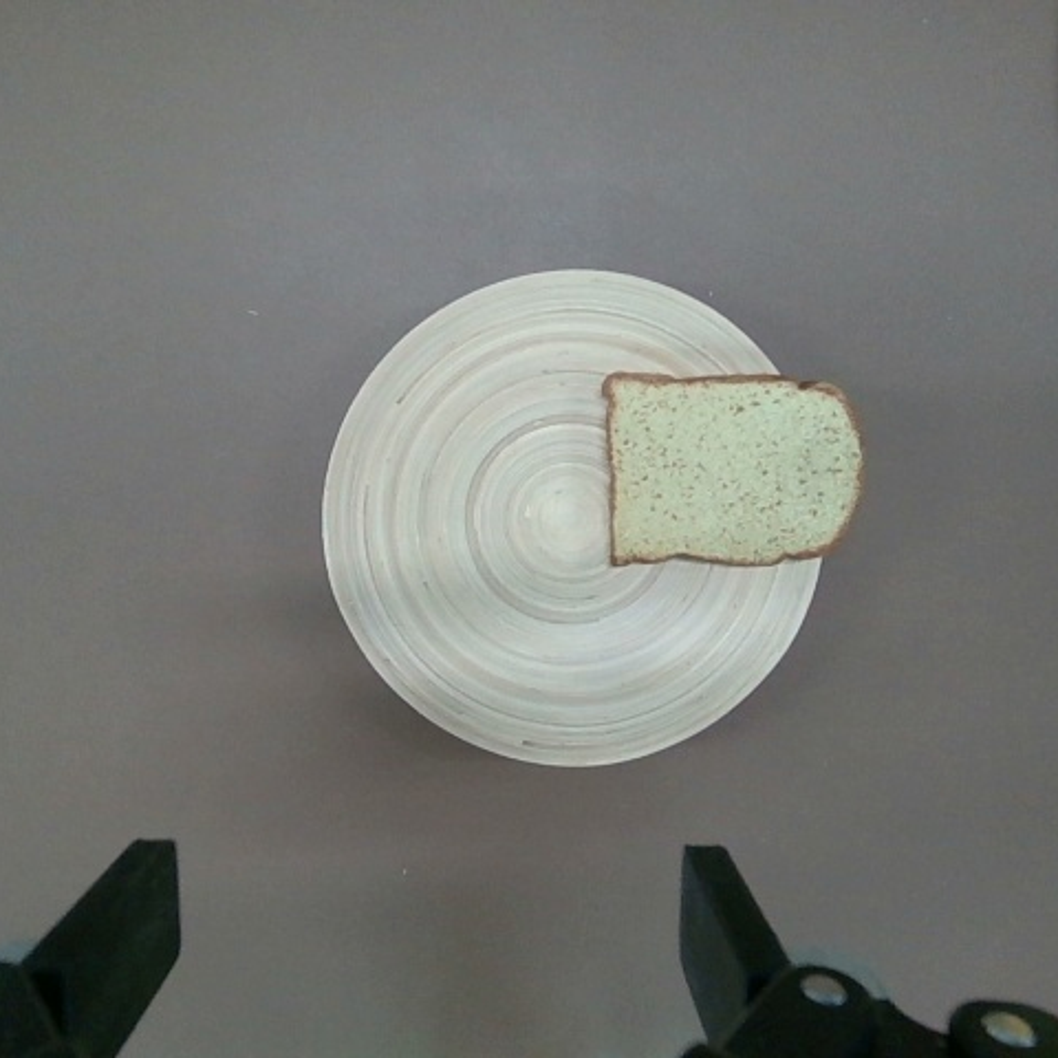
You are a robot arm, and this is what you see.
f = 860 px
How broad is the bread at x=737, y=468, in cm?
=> Best guess: 13.7 cm.
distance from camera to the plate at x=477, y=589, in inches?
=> 21.4 in from the camera.
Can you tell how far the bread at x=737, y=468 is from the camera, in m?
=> Looks like 0.487 m.
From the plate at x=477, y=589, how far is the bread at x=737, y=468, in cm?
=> It comes to 17.5 cm.
